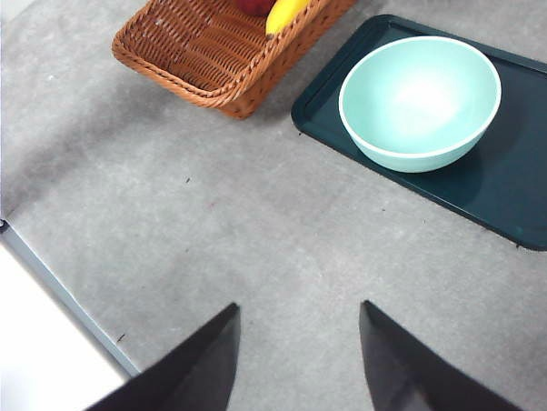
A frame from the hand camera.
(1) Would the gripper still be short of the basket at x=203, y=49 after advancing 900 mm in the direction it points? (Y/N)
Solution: N
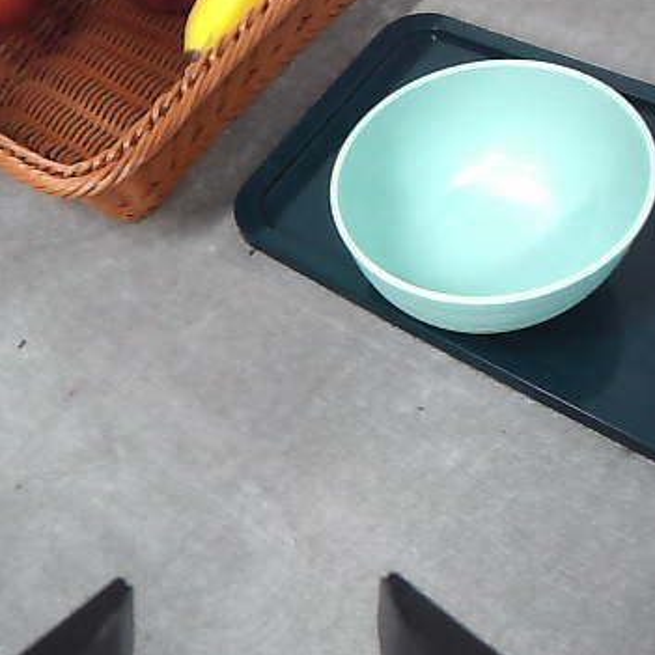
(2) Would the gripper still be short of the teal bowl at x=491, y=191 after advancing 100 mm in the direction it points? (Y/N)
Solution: Y
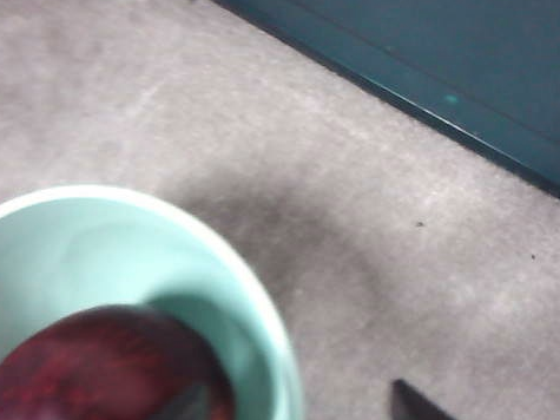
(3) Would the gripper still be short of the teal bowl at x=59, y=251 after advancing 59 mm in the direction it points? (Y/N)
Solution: N
